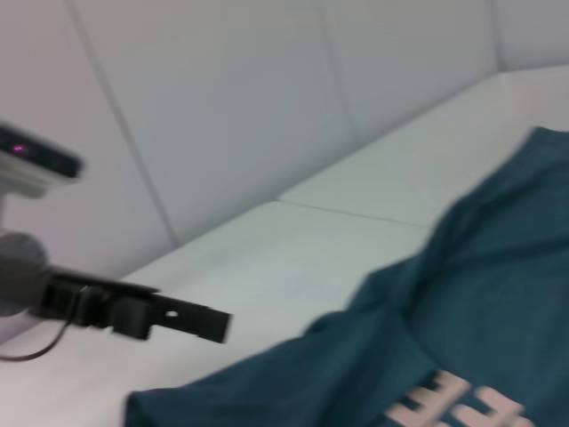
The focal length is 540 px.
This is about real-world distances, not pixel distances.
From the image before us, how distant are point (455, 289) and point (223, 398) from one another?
0.21 m

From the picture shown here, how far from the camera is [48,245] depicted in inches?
31.23

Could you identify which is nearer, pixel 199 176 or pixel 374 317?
pixel 374 317

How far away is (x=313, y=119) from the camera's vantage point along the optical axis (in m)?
0.98

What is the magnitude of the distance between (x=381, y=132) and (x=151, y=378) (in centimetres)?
69.9

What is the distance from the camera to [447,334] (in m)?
0.42

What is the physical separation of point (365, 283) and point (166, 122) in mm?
489

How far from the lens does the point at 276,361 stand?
0.44 m

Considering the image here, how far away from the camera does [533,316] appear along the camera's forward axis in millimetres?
403

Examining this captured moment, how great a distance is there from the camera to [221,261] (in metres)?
0.74

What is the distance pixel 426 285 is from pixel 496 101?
59.9cm

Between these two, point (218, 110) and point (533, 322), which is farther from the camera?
point (218, 110)

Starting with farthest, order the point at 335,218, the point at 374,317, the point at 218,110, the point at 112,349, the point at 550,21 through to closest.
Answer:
the point at 550,21
the point at 218,110
the point at 335,218
the point at 112,349
the point at 374,317

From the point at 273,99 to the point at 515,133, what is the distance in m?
0.39

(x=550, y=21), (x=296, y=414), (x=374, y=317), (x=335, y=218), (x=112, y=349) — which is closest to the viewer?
(x=296, y=414)

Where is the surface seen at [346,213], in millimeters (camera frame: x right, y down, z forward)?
(77, -3, 736)

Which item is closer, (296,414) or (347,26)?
(296,414)

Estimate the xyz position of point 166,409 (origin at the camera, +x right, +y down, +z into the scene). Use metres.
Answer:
(-0.097, 0.152, 0.426)

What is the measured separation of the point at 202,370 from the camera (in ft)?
1.66

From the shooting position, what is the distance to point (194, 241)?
0.85m

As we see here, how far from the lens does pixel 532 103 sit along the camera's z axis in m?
0.88

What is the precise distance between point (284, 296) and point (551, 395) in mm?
302

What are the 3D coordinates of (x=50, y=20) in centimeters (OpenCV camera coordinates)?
(-32.3, -26.4, 73.4)
